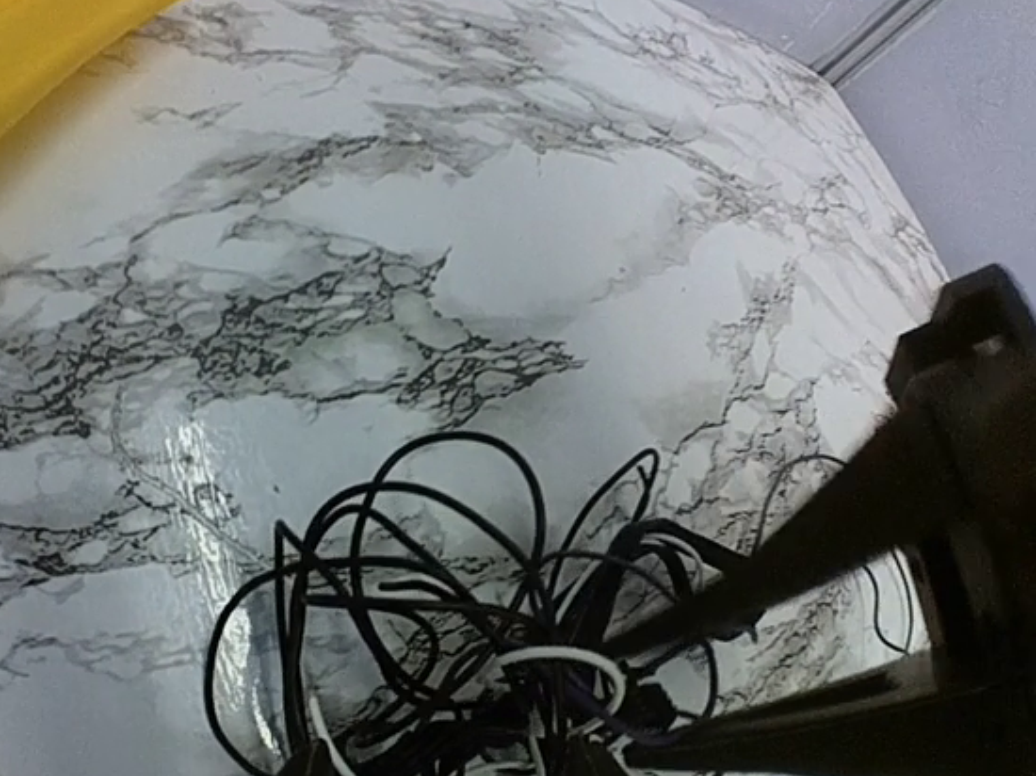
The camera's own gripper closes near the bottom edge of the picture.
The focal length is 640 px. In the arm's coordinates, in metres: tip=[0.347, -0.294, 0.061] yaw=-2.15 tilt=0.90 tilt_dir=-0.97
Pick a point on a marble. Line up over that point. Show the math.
Marble: pixel (326, 223)
Where the gripper would land: (359, 748)
Error right in the picture ≈ -0.015 m
Error up in the picture ≈ 0.148 m
Picture right, in the arm's axes = (cos(yaw), sin(yaw)) = (cos(-2.15), sin(-2.15)) = (-0.547, -0.837)
Picture up, in the arm's axes = (-sin(yaw), cos(yaw)) = (0.837, -0.547)
Move = error right × picture right + error up × picture up = -0.015 × (-0.547, -0.837) + 0.148 × (0.837, -0.547) = (0.132, -0.068) m
Target = tip + move = (0.347, -0.294) + (0.132, -0.068) = (0.479, -0.362) m
Distance to move = √(0.132² + (-0.068)²) = 0.148 m
Lined up already (within 0.02 m)? 0.148 ≥ 0.02, so no
